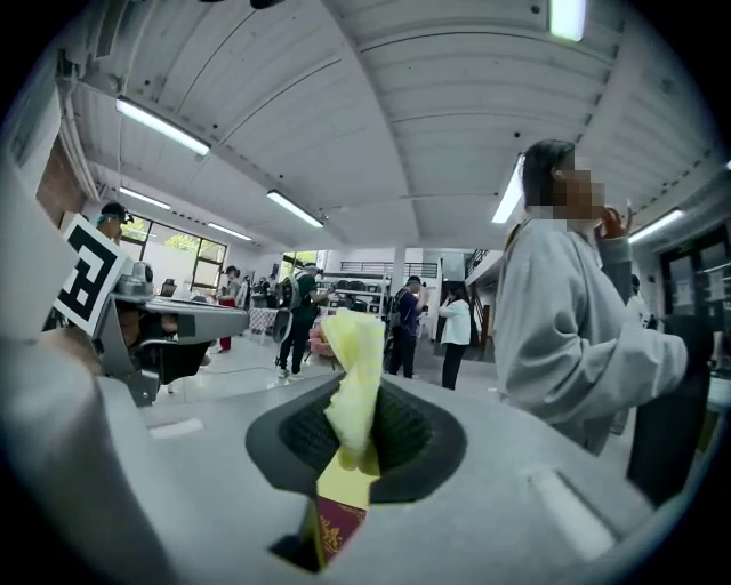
greater camera distance (pixel [401, 250], pixel [304, 373]): pixel [401, 250]
farther object (pixel [340, 253] | pixel [311, 211]): pixel [340, 253]
Distance (pixel [304, 373], pixel [329, 259]): 3.05m
farther of pixel [329, 259] and pixel [417, 362]: pixel [329, 259]
pixel [219, 271] distance from lens: 4.42m
real distance pixel [219, 271] to pixel [401, 250]: 5.31m
